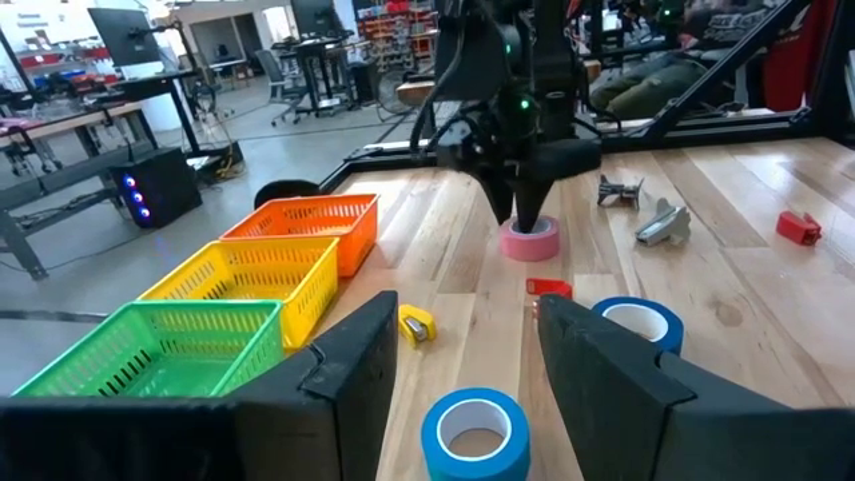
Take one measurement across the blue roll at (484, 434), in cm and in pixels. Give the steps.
Physical size ≈ 6.0 cm
Edge pixels: (421, 434), (528, 434)
Size in pixels = 528 - 421 = 107 px
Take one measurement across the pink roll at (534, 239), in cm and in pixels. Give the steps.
Physical size ≈ 6.0 cm
Edge pixels: (500, 239), (559, 239)
Size in pixels = 559 - 500 = 59 px
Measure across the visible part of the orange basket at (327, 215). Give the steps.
Physical size ≈ 16.7 cm
Edge pixels: (222, 235), (376, 235)
Size in pixels = 376 - 222 = 154 px
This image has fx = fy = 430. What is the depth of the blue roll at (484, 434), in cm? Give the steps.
Distance from the camera = focal length * physical size / size in pixels = 430 * 6.0 / 107 = 24.1 cm
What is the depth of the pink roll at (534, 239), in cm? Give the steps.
Distance from the camera = focal length * physical size / size in pixels = 430 * 6.0 / 59 = 43.7 cm
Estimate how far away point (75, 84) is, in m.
3.22
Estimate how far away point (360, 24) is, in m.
4.93
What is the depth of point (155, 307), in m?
0.36
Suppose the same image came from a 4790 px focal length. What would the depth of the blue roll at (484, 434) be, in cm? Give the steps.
Distance from the camera = focal length * physical size / size in pixels = 4790 * 6.0 / 107 = 268.6 cm
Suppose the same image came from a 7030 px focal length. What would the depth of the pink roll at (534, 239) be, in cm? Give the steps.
Distance from the camera = focal length * physical size / size in pixels = 7030 * 6.0 / 59 = 714.9 cm
